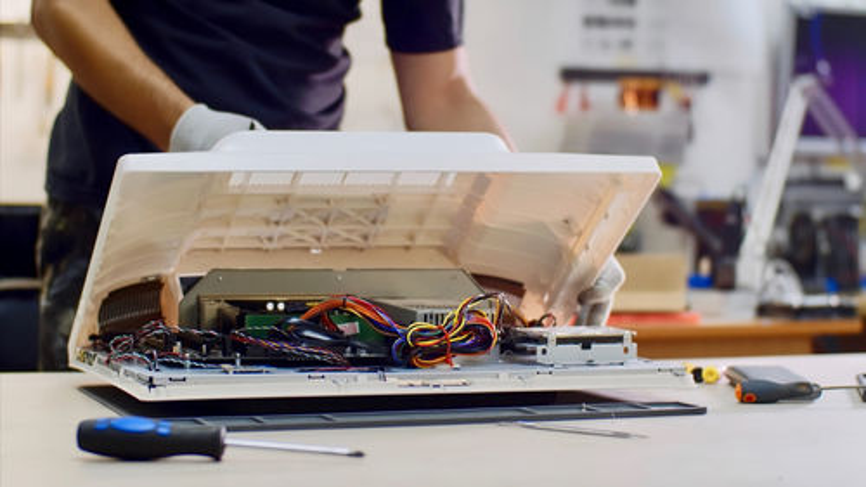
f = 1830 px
Query: How far from the colorful wire bundle near column 428, row 335 is the screwdriver shaft near column 291, row 448? I need it in cm. No need to be exact.
Result: Roughly 27 centimetres in a straight line.
Query: So how long's the screwdriver near column 172, row 441? I need it in cm. No need to be exact.
Result: Around 20 centimetres, longest side.
Query: Length of the screwdriver shaft near column 291, row 448? I need it in cm. No need to be exact.
Result: Best guess, 10 centimetres.
Query: distance from the metal rod near column 577, row 430 to the screwdriver near column 172, row 441? I need it in cm. No need to be exact.
Result: Best guess: 33 centimetres.
